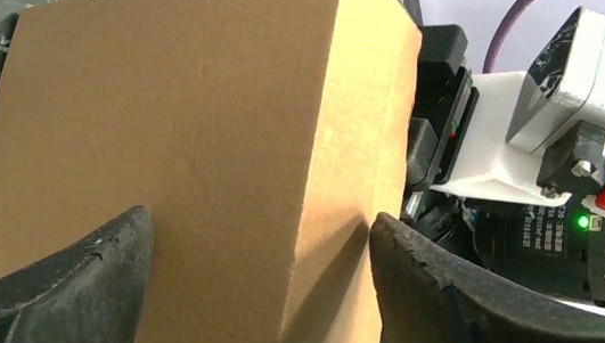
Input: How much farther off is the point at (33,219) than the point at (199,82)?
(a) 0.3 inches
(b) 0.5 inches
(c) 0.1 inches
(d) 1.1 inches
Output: d
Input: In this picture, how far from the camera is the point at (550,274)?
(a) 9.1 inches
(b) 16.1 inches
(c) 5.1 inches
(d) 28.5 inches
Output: a
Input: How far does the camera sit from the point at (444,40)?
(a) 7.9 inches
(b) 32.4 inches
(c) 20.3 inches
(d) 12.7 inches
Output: a
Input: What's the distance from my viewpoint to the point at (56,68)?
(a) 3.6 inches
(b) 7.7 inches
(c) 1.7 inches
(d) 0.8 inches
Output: b
